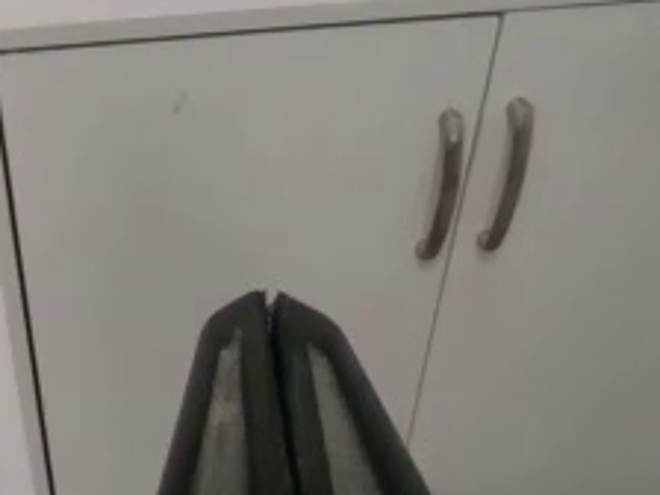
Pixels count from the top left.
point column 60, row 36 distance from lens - 0.44 m.
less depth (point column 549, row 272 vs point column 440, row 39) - Point column 440, row 39.
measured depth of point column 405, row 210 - 0.58 m.
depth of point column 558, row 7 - 0.53 m.
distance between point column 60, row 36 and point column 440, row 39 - 0.20 m.
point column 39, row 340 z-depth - 0.53 m.
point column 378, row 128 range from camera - 0.53 m.
